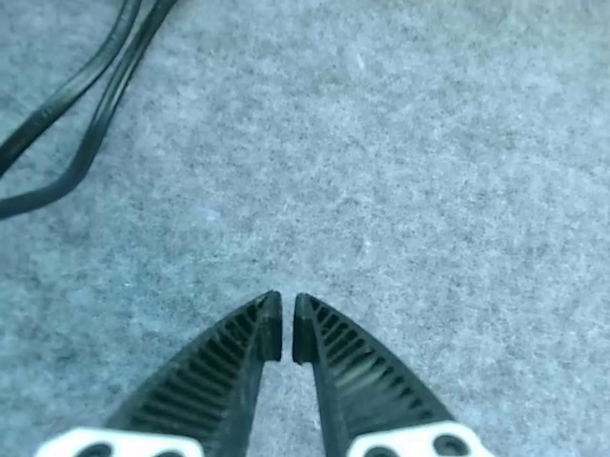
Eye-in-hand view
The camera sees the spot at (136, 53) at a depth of 6.0in.
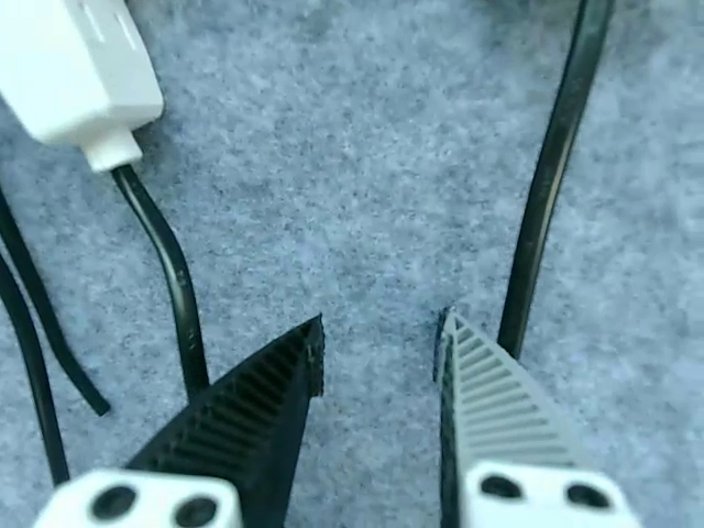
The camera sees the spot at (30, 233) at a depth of 5.2in.
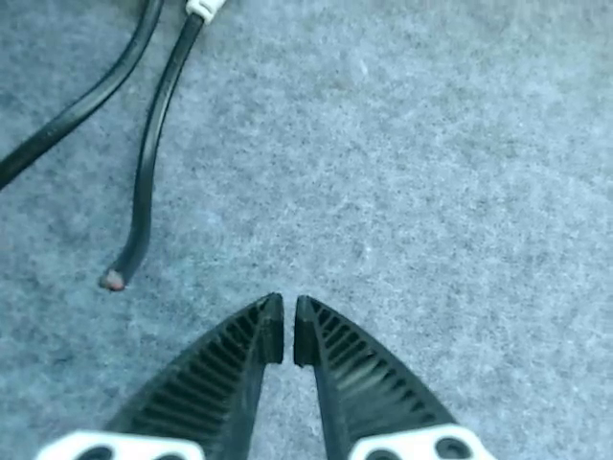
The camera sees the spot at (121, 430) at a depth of 3.1in.
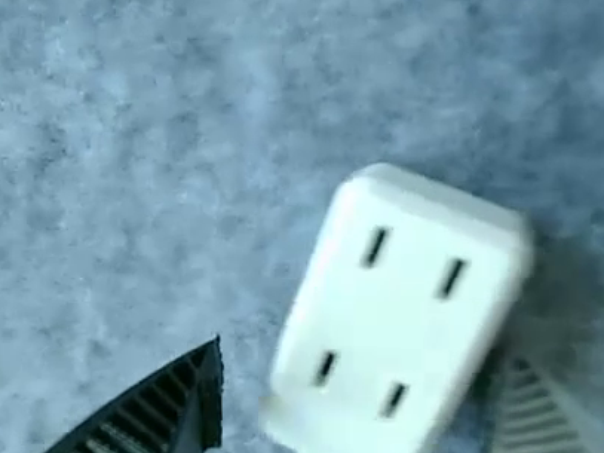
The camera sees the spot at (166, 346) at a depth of 4.8in.
